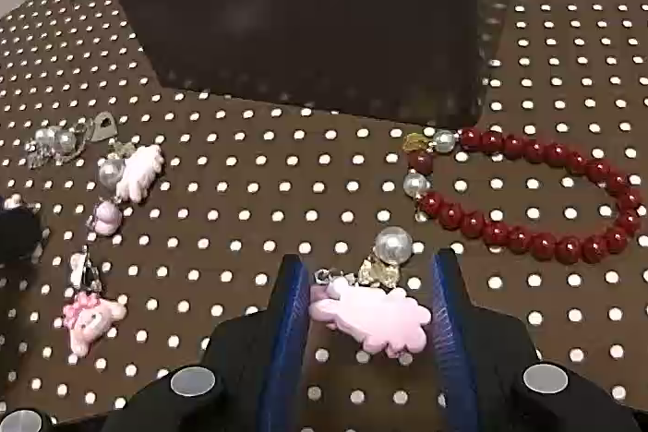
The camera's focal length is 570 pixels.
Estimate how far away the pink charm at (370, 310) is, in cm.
12.7
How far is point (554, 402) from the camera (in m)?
0.07
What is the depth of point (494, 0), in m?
0.20
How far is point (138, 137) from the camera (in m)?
0.23
